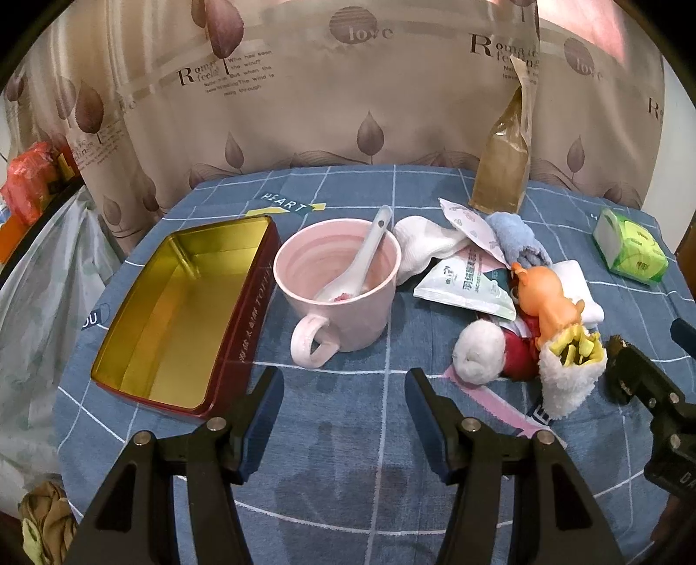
<question>Identify the one closer to the camera: the surface at (221, 151) or the surface at (488, 141).</question>
<answer>The surface at (488, 141)</answer>
<question>Looking at this photo, would you say the surface at (219, 407) is nearer to the camera than the surface at (456, 101)? (yes/no)</question>
<answer>Yes</answer>
<question>What's the distance to the surface at (449, 500) from the camera position in mm?</question>
<answer>About 133 millimeters</answer>
<question>What depth would a depth sensor at the camera report for the surface at (373, 502) in mm?</question>
<answer>About 140 millimeters</answer>
<question>How far back from the lens is the surface at (249, 176) in mm?</question>
<answer>About 503 millimeters</answer>
<question>Between the surface at (449, 500) and the surface at (373, 502), what's the distance in mm?</question>
<answer>About 53 millimeters</answer>
